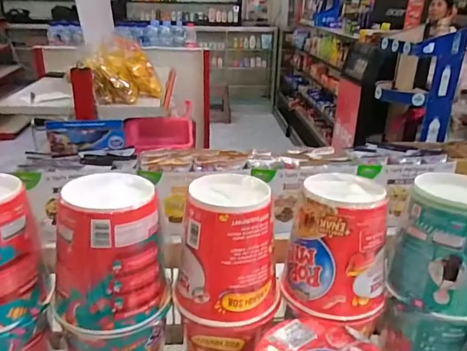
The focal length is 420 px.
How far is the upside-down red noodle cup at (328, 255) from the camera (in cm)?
40.2
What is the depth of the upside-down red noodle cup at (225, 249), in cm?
39.0
